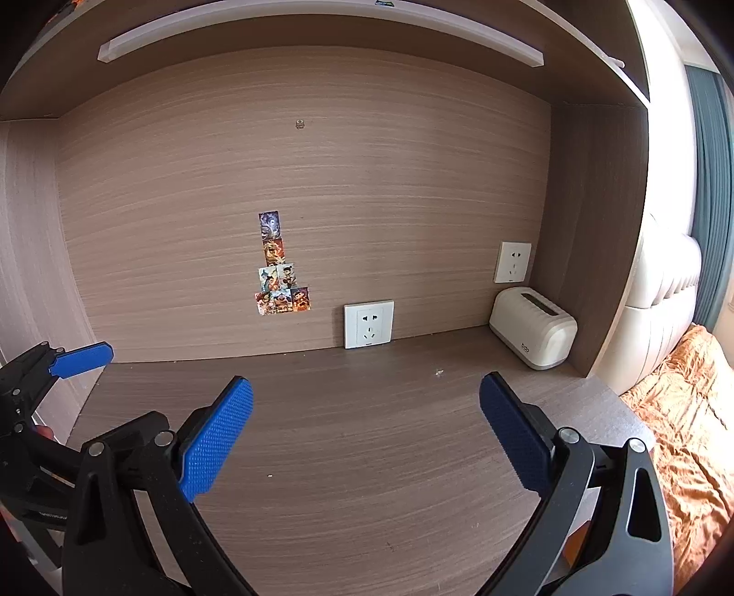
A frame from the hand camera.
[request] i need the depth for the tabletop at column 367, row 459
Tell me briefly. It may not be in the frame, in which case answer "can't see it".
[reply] Along the camera's viewing axis, the tabletop at column 367, row 459 is 29.8 centimetres out.
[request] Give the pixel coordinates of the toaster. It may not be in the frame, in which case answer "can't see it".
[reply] column 532, row 328
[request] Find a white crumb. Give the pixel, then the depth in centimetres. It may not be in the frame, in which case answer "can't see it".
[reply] column 439, row 372, 44.1 centimetres
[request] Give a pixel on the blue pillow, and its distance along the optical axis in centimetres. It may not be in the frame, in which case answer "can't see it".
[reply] can't see it
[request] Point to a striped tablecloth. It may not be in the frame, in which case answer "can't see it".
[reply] can't see it
